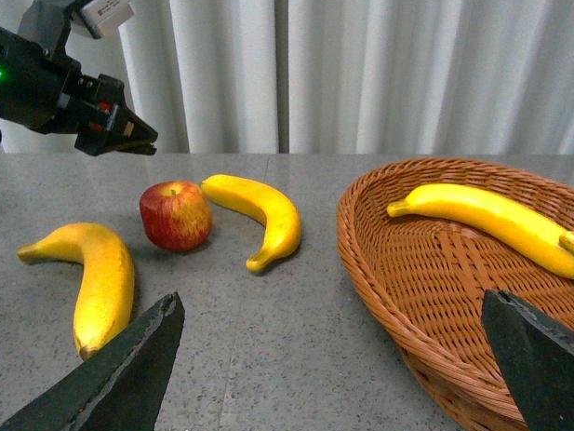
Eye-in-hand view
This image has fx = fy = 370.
Operator: which is nearer, the surface at <88, 191> or the surface at <19, 319>
Robot: the surface at <19, 319>
Operator: Locate a long banana with one point.
Robot: <487, 219>
Operator: Is the surface at <569, 58> nearer to the camera than the surface at <260, 322>, or the other way round?
Robot: the surface at <260, 322>
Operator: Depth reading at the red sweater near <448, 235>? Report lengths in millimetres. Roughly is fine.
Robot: This image doesn't seem to have a red sweater in it.
